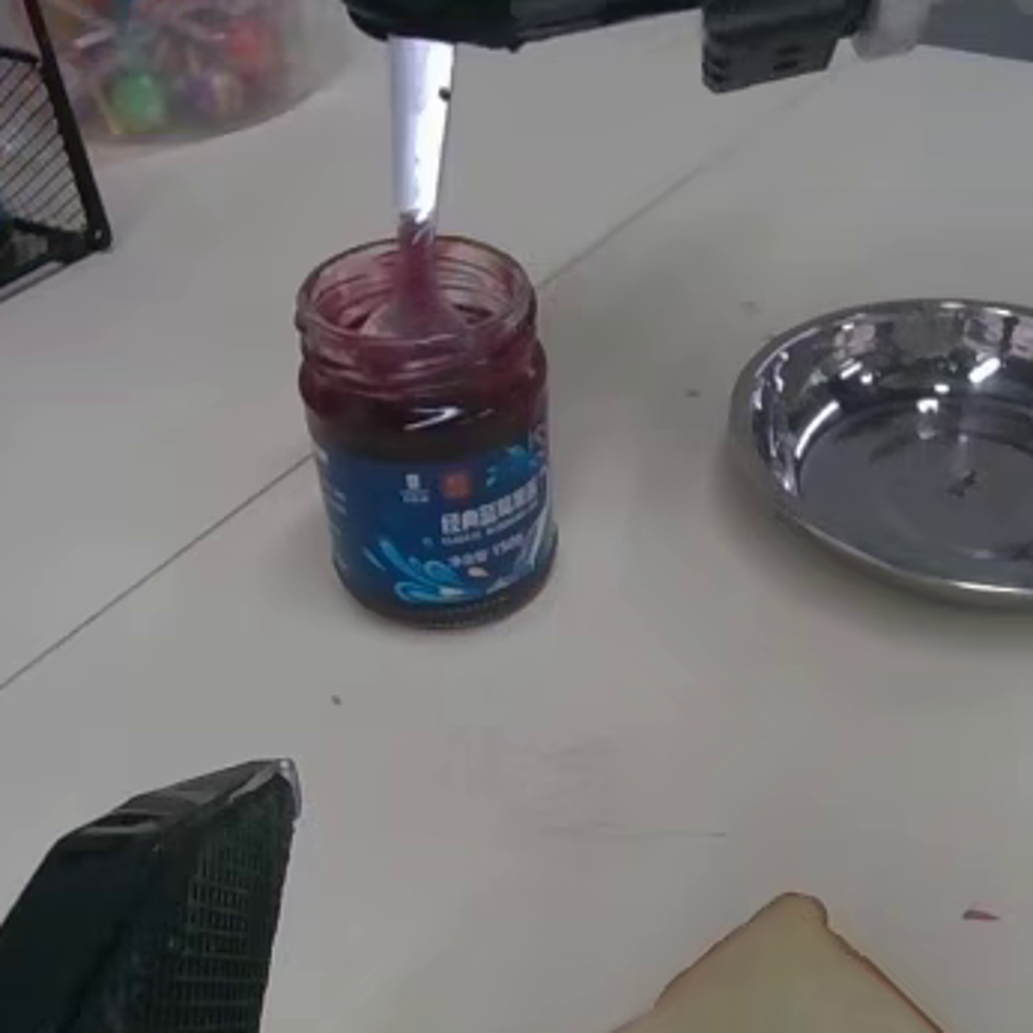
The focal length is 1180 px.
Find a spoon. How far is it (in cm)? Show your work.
Pixel: (416, 135)
Opposite edges: (422, 336), (428, 43)
Size in the image = √((428 − 422)² + (336 − 43)²) = 293 px
Actual size ≈ 6.1 cm
Distance from the camera = focal length × actual size ÷ size in the image = 1180 × 6.1 ÷ 293 = 24.6 cm
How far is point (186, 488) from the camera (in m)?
0.338
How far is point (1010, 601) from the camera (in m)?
0.283
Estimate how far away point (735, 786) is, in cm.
25.7
